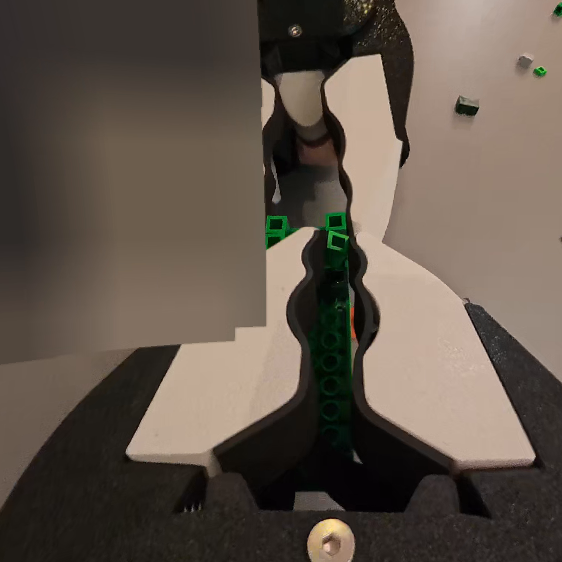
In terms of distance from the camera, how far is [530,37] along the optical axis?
34.2cm

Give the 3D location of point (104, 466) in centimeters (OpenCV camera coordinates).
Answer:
(-2.6, 2.8, 6.7)

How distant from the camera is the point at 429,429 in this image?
65 mm

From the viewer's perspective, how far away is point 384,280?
0.328ft

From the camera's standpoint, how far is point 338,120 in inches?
6.43

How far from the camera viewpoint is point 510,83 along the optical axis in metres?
0.314

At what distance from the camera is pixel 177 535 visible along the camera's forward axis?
5.4 centimetres

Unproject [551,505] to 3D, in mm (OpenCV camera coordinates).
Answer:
(39, 32, 54)

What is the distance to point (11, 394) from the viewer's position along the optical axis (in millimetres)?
212

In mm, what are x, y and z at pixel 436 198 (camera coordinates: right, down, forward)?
(109, -57, 263)

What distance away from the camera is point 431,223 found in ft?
0.832

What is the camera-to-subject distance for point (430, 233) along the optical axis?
0.250 m
